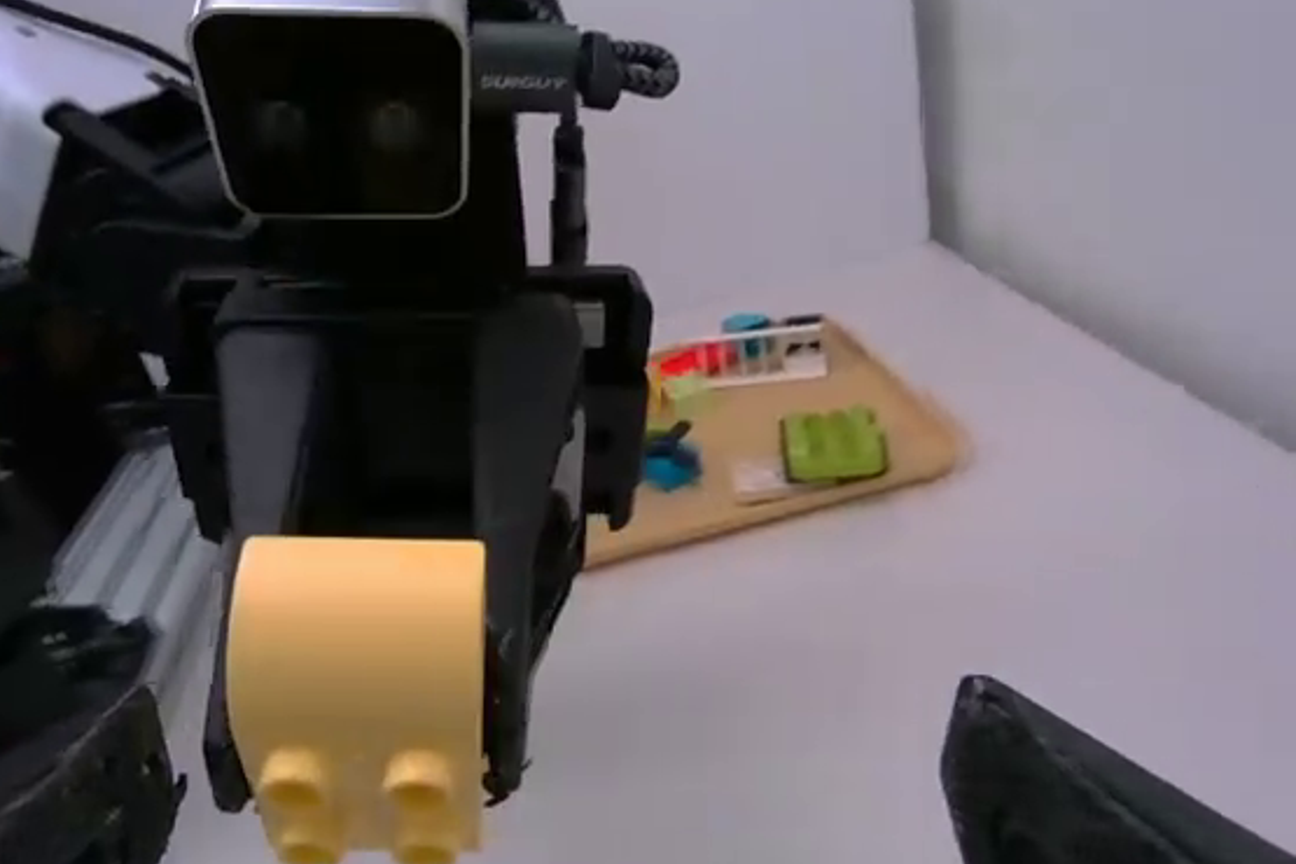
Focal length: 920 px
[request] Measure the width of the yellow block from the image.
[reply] 3.2 centimetres
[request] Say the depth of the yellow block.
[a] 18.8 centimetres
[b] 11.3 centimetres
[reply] [b]
